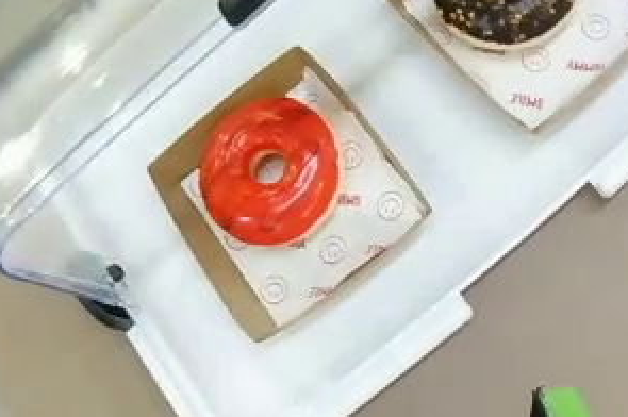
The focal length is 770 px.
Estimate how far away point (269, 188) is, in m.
0.468
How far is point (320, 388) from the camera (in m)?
0.441
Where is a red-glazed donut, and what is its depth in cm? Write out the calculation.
Position in the image: (275, 213)
Edges: (269, 98), (269, 245)
Size in pixels = 245 - 98 = 147 px
Actual size ≈ 9.1 cm
Depth = focal length * actual size / size in pixels = 770 * 9.1 / 147 = 47.7 cm
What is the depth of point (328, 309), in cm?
45.7
